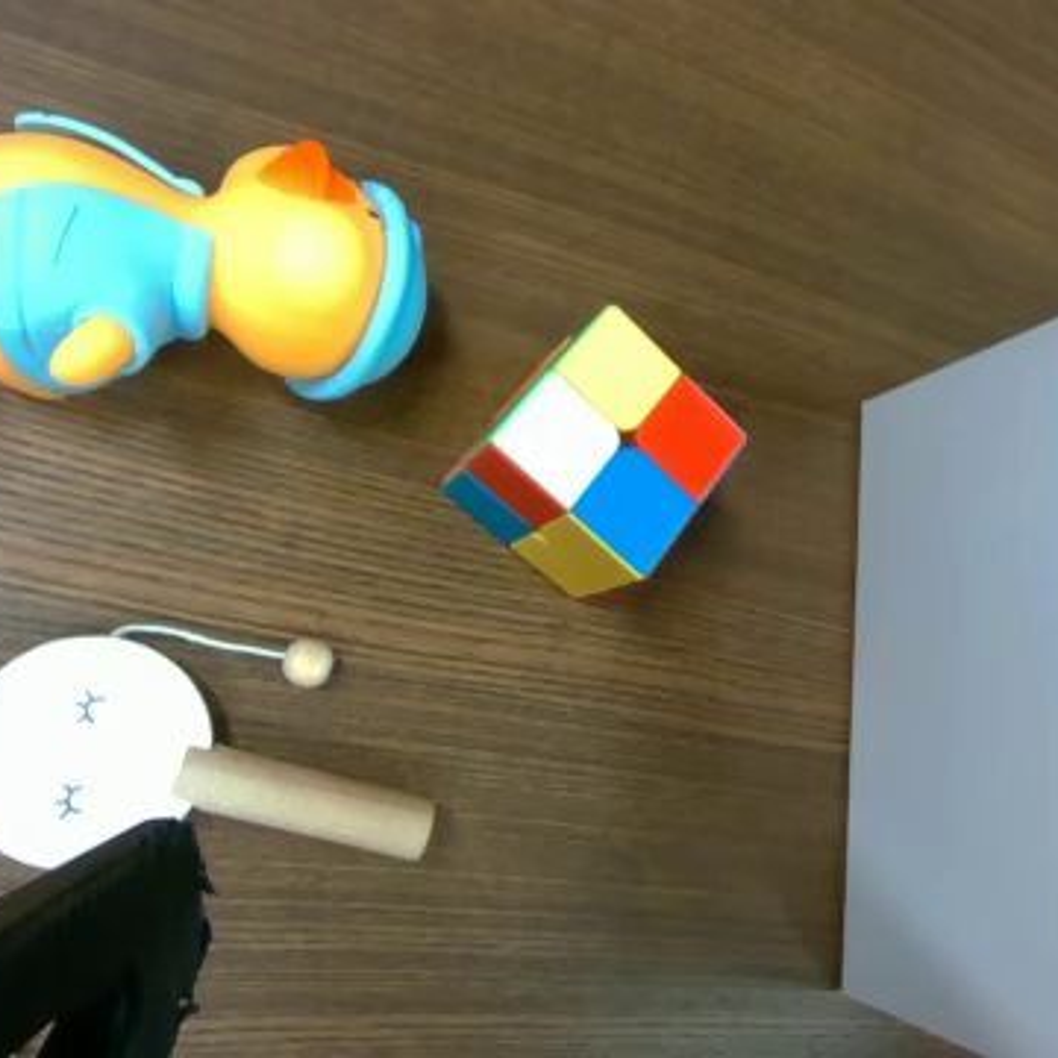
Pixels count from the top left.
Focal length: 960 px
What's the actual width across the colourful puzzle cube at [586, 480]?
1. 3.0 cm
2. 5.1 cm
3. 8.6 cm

2

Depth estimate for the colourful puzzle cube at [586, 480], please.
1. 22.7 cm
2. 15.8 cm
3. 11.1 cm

1

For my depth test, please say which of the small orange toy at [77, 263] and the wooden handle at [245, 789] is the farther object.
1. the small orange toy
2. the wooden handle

2

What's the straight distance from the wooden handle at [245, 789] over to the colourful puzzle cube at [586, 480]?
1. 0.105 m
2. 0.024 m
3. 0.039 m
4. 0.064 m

1

